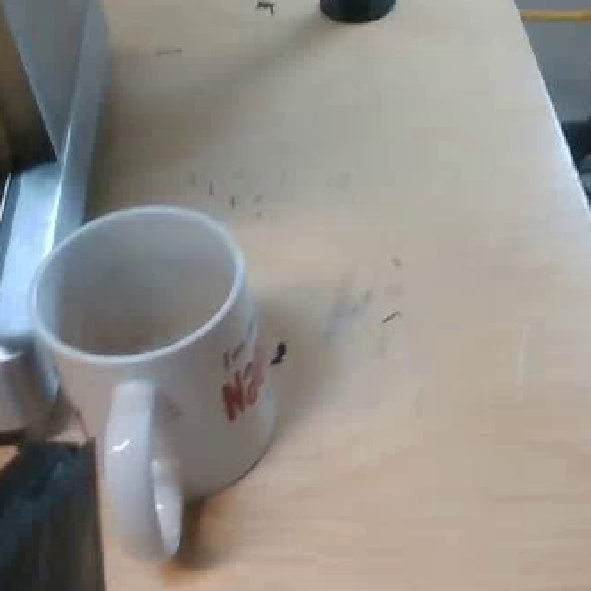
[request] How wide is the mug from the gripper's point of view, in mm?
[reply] 74 mm
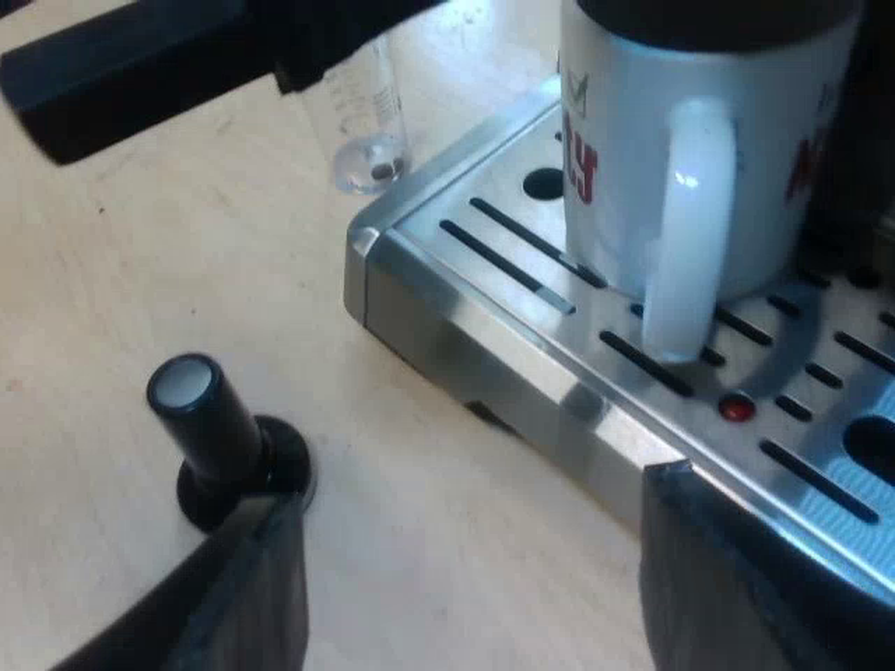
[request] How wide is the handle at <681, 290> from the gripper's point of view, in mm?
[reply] 16 mm
